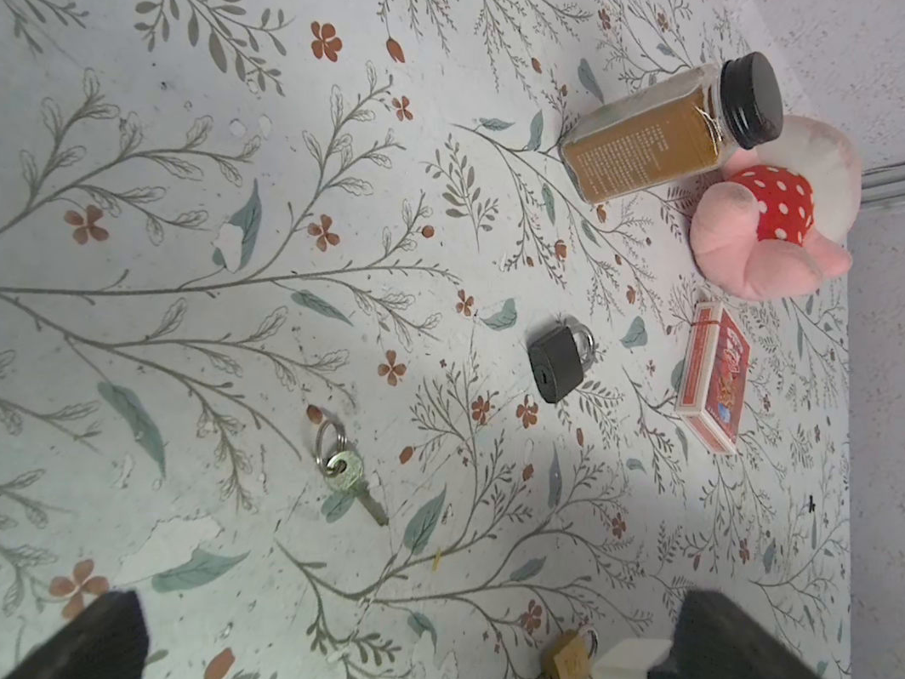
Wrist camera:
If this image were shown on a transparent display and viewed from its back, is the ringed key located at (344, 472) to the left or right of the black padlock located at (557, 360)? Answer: right
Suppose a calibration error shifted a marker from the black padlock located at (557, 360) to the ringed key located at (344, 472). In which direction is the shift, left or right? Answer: left
